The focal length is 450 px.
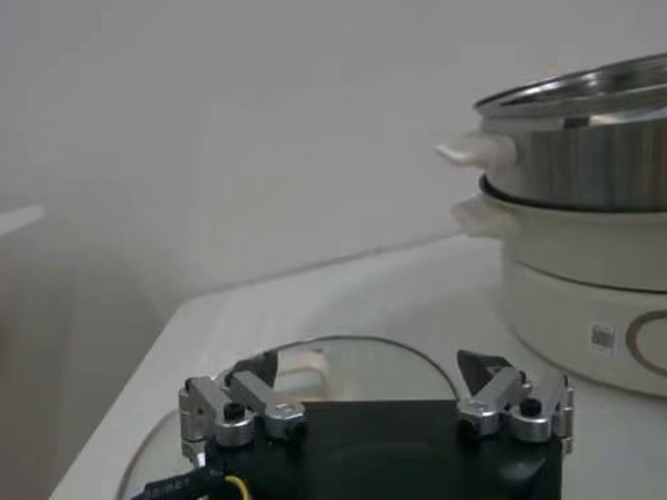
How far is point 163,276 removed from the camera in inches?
28.97

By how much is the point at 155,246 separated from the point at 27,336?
0.279 m

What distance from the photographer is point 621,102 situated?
0.836ft

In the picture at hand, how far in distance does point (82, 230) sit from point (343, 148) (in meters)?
0.427

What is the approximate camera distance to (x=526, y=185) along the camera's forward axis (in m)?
0.333

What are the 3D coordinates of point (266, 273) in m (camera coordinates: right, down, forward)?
(-0.110, 0.040, 0.743)

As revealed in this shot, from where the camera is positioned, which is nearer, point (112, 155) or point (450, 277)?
point (450, 277)

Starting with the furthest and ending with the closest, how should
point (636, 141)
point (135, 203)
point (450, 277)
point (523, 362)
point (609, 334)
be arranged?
point (135, 203)
point (450, 277)
point (523, 362)
point (609, 334)
point (636, 141)

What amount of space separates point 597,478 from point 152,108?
0.670 meters

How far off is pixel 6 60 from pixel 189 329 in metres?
0.448

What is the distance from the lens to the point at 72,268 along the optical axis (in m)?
0.723

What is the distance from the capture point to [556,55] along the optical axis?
65.2 cm

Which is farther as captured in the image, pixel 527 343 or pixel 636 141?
pixel 527 343

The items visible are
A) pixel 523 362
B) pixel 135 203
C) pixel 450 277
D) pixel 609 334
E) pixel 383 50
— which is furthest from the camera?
pixel 135 203

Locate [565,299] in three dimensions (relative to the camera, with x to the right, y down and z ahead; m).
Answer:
(0.177, 0.038, 0.333)

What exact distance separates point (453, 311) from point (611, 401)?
19.8 cm

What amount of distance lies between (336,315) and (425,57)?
0.395 metres

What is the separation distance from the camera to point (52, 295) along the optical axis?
73.7 centimetres

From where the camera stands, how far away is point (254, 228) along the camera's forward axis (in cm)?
71.7

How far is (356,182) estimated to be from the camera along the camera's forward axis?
2.302ft

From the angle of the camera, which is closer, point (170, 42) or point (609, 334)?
point (609, 334)

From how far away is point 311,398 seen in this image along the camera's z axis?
35.5 cm

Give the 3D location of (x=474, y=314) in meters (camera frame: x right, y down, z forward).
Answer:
(0.156, 0.071, 0.486)
